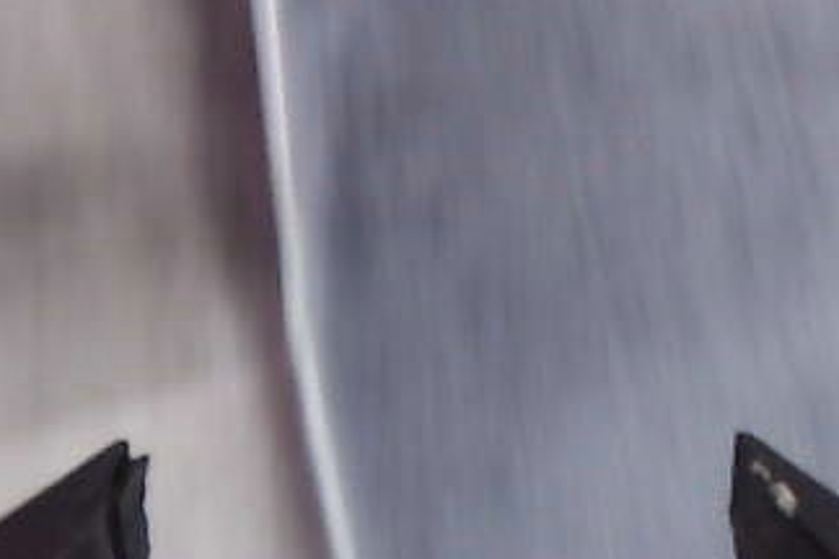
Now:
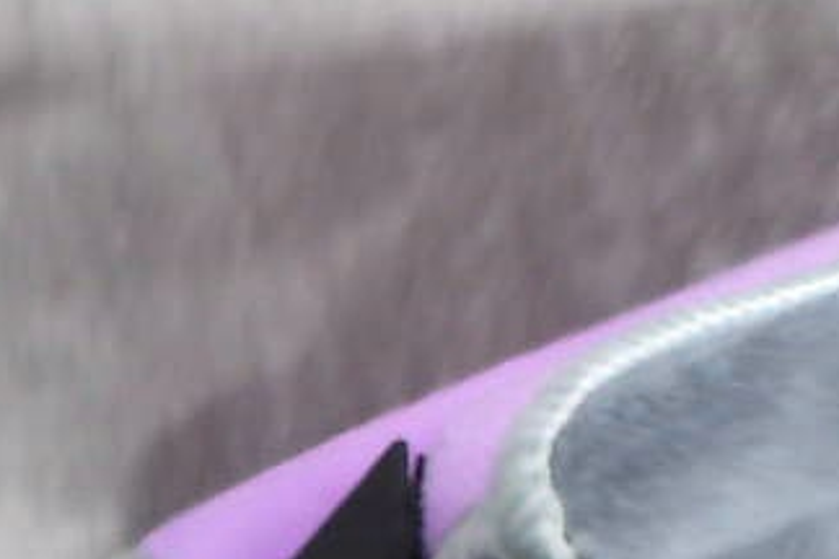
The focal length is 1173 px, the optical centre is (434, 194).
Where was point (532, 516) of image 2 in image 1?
moved
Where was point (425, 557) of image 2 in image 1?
on the gripper
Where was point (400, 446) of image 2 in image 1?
on the gripper
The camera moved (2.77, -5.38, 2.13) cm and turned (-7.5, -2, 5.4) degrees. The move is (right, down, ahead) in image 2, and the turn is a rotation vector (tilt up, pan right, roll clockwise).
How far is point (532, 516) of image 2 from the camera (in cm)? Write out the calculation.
In image 1: it moved, so can't triangulate
Depth by eye ≈ 9.9 cm
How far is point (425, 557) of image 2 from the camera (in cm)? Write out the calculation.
In image 1: it moves with the camera, so can't triangulate
Depth by eye ≈ 10.5 cm
